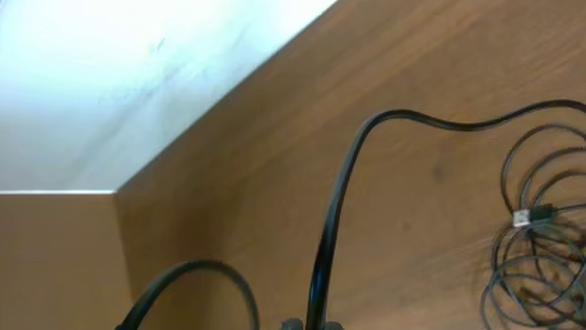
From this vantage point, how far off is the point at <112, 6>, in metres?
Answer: 0.560 m
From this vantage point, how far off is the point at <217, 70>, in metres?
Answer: 0.741 m
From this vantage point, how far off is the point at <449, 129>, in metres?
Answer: 0.523 m
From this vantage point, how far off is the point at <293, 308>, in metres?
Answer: 0.677 m
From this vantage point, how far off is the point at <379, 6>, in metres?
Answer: 0.600 m
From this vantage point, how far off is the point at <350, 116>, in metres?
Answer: 0.623 m
